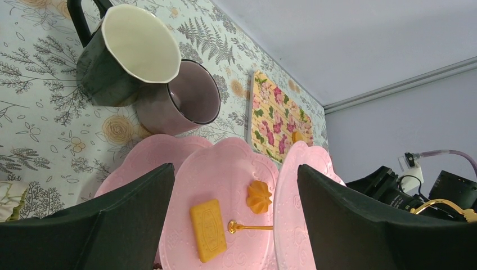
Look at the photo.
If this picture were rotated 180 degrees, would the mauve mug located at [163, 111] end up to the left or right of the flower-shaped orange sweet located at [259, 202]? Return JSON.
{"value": "right"}
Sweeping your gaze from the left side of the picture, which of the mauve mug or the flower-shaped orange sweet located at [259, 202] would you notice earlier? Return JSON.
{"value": "the mauve mug"}
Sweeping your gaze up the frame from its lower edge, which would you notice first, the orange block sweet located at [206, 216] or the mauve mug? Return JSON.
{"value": "the orange block sweet"}
